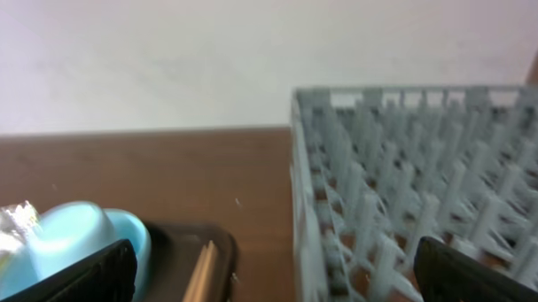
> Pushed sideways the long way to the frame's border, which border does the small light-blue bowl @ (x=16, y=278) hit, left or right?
right
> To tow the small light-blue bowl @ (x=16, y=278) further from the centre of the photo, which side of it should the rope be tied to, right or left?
left
